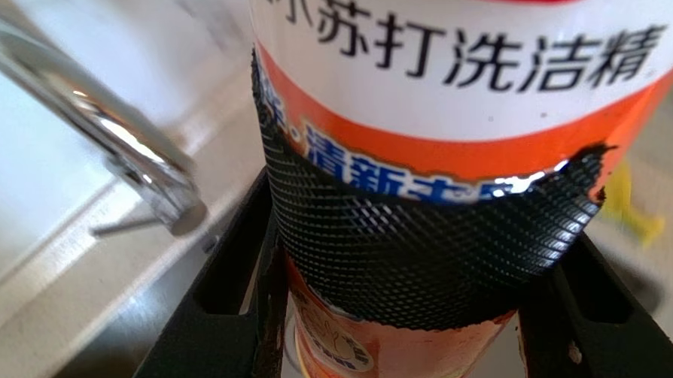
Prompt: How far away from the viewer does the detergent bottle located at column 455, row 67 sit? Use inches. If it isn't there, say "NOT_FOUND".
Response: approximately 2 inches

Prompt: What is the distance between the camera and the spot at column 177, row 94? Use inches.
Response: approximately 22 inches

Prompt: Where in the image do you see a sink, and how far from the camera (in inches)? If it isn't there, say "NOT_FOUND".
Response: column 101, row 361, 22 inches

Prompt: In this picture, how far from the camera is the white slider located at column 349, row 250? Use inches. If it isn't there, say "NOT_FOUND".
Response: NOT_FOUND

